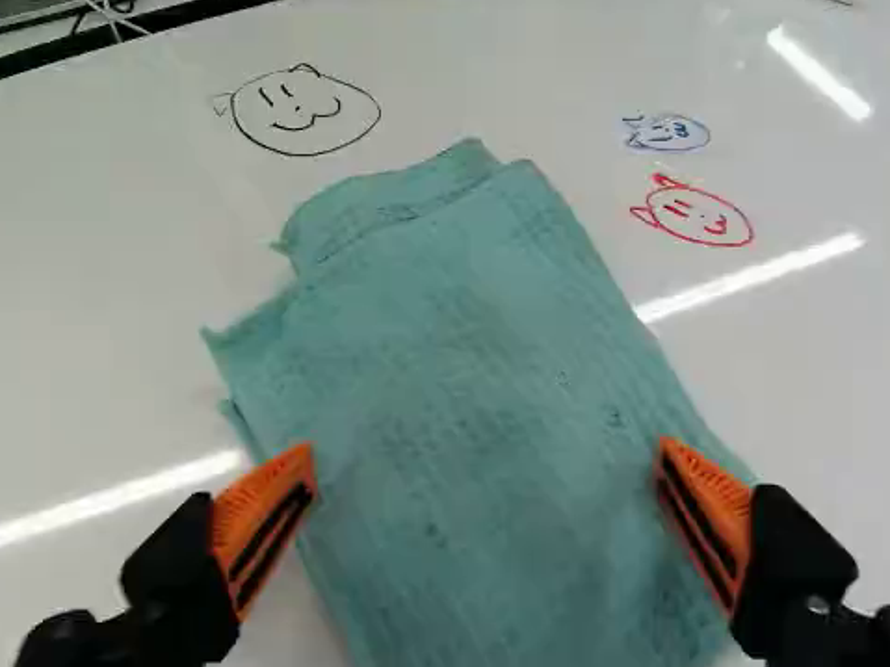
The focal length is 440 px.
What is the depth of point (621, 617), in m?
0.152
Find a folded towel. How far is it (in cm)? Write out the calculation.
Pixel: (467, 398)
Endpoints: (305, 569), (682, 389)
Span in the image = √((682 - 305)² + (569 - 389)²) = 418 px
True span ≈ 17.2 cm
Depth = focal length × true span / span in the image = 440 × 17.2 / 418 = 18.1 cm
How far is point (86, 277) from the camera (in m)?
0.249
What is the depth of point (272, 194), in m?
0.280
